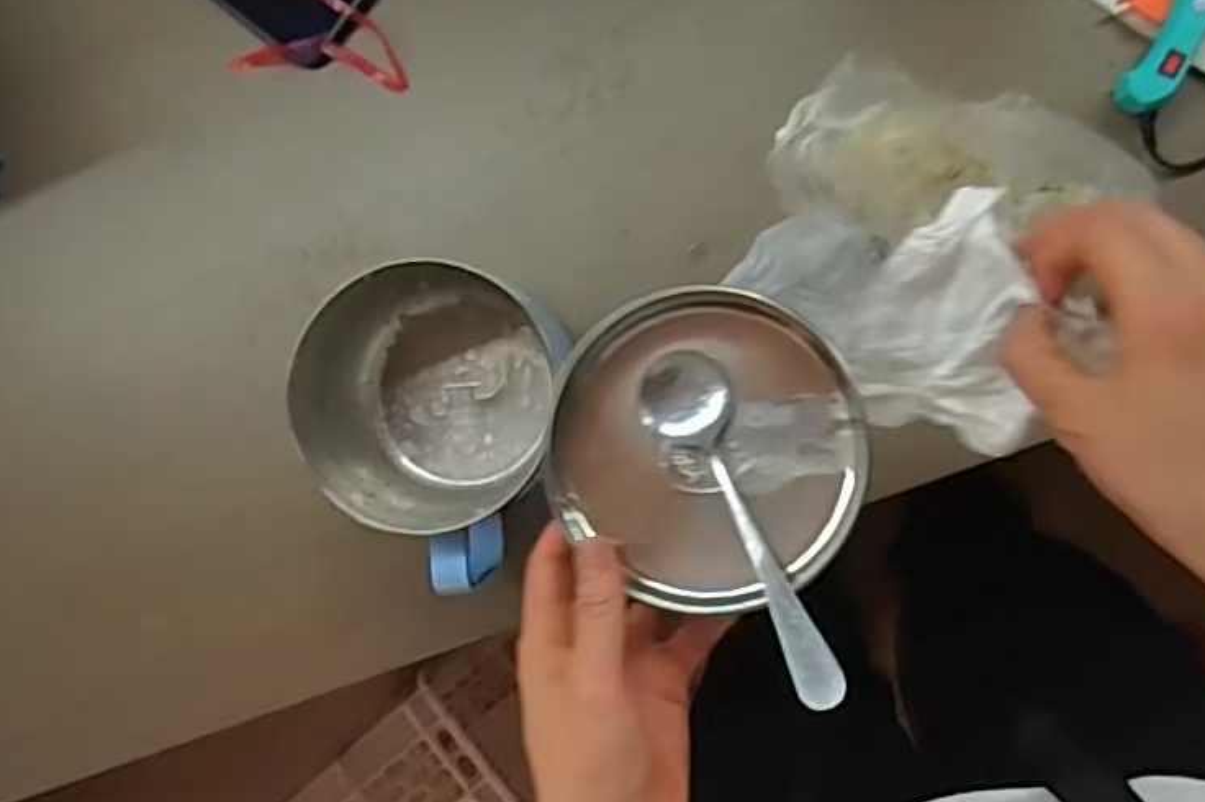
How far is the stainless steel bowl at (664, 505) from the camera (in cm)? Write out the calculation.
Opposite edges: (705, 285), (705, 616)
Real size across the line of sight ≈ 14.2 cm
Size in the image = 616 − 285 = 331 px
Focal length ≈ 920 px
Distance from the camera = focal length × real size / size in the image = 920 × 14.2 / 331 = 39.5 cm
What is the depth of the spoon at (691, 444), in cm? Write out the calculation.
Opposite edges: (672, 351), (813, 712)
Real size across the line of sight ≈ 15.8 cm
Size in the image = √((813 − 672)² + (712 − 351)²) = 388 px
Distance from the camera = focal length × real size / size in the image = 920 × 15.8 / 388 = 37.5 cm
